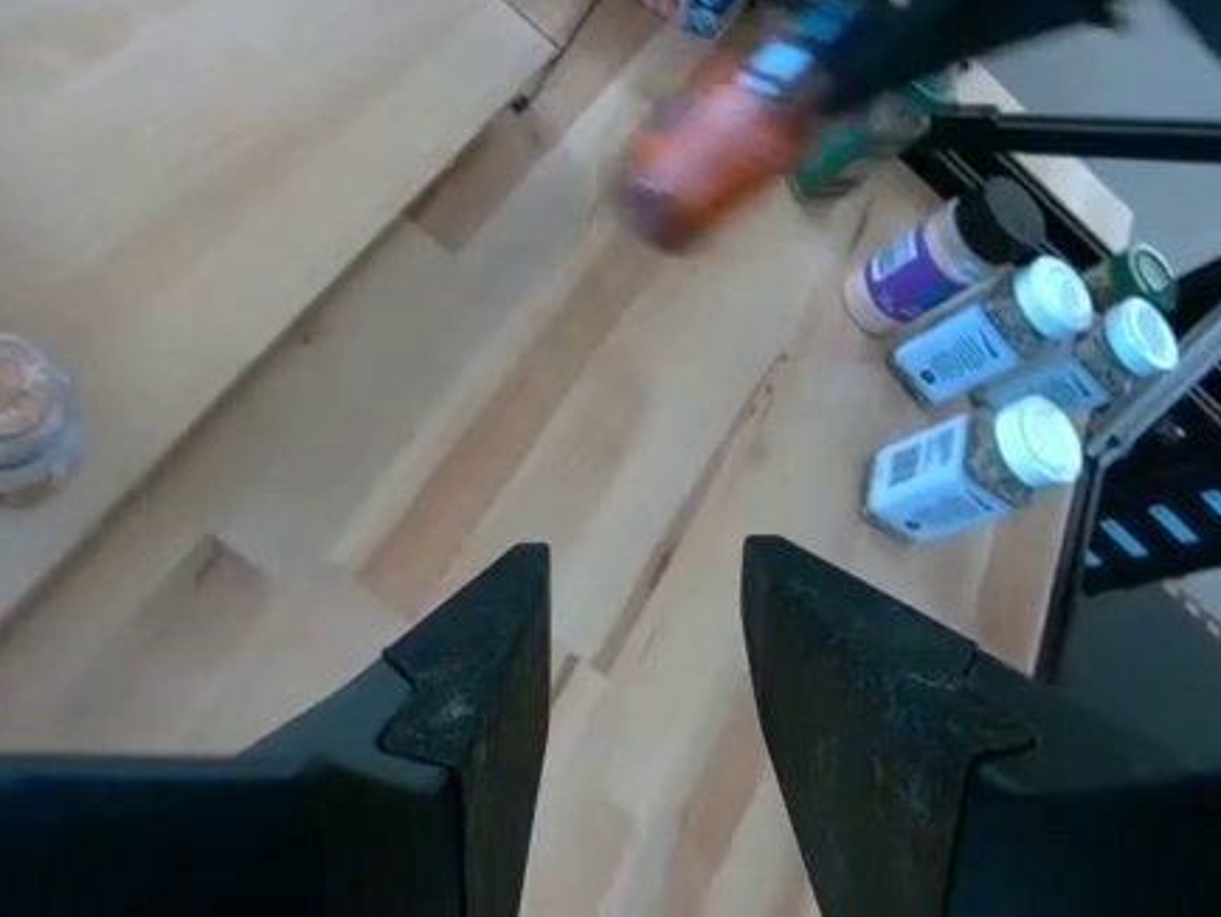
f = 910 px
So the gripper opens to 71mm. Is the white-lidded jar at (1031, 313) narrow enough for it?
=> yes
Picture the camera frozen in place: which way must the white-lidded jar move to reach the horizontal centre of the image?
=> left
